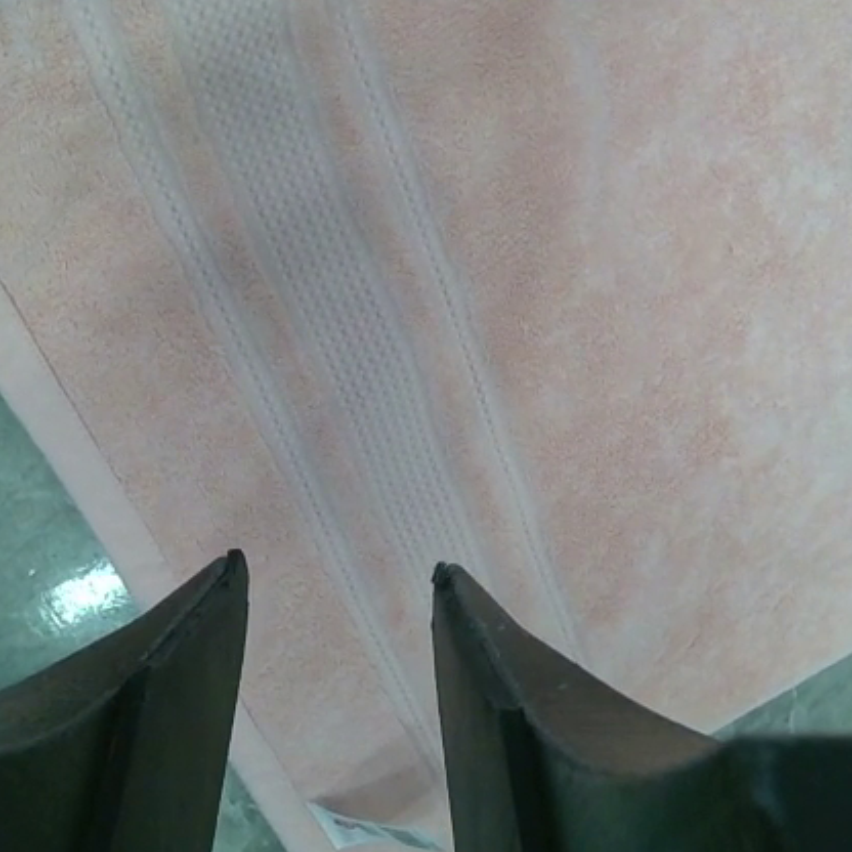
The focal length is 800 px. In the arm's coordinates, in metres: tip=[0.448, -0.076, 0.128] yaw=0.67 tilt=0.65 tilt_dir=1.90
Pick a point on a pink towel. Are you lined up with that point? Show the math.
Pink towel: at (611, 297)
Where the gripper would land if it went straight down: (267, 443)
Error right in the picture ≈ 0.116 m
Error up in the picture ≈ 0.045 m
Picture right, in the arm's axes = (cos(yaw), sin(yaw)) = (cos(0.67), sin(0.67)) = (0.784, 0.621)
Picture up, in the arm's axes = (-sin(yaw), cos(yaw)) = (-0.621, 0.784)
Move = error right × picture right + error up × picture up = 0.116 × (0.784, 0.621) + 0.045 × (-0.621, 0.784) = (0.063, 0.107) m
Goal = tip + move = (0.448, -0.076) + (0.063, 0.107) = (0.511, 0.031) m
Length of the move = √(0.063² + 0.107²) = 0.124 m
Lined up (within 0.02 m)? 0.124 ≥ 0.02, so no
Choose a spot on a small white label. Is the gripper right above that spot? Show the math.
Small white label: at (347, 830)
Where the gripper would land if it went straight down: (267, 443)
Error right in the picture ≈ 0.028 m
Error up in the picture ≈ -0.158 m
Picture right, in the arm's axes = (cos(yaw), sin(yaw)) = (cos(0.67), sin(0.67)) = (0.784, 0.621)
Picture up, in the arm's axes = (-sin(yaw), cos(yaw)) = (-0.621, 0.784)
Move = error right × picture right + error up × picture up = 0.028 × (0.784, 0.621) + (-0.158) × (-0.621, 0.784) = (0.120, -0.106) m
Goal = tip + move = (0.448, -0.076) + (0.120, -0.106) = (0.568, -0.182) m
Length of the move = √(0.120² + (-0.106)²) = 0.160 m
Lined up (within 0.02 m)? 0.160 ≥ 0.02, so no
